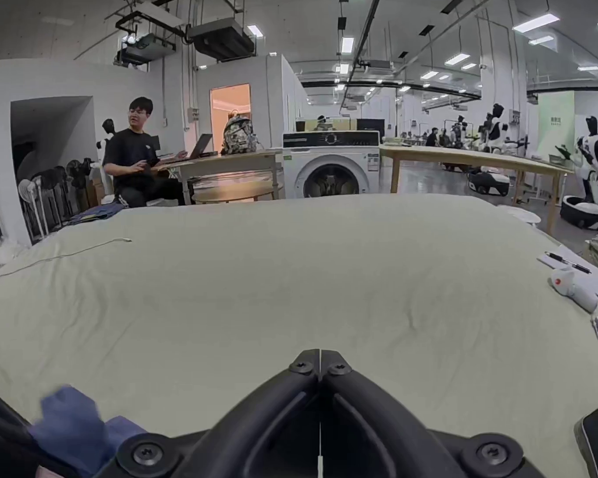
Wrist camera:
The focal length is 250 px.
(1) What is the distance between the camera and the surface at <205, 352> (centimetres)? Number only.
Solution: 30.3
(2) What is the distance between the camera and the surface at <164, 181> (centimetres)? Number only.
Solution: 194.8
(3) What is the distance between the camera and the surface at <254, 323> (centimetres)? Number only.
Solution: 35.2
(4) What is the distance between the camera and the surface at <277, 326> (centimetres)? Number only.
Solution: 34.4
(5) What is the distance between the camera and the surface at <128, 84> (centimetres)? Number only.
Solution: 420.5
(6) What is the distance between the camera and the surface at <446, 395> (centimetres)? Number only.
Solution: 20.5
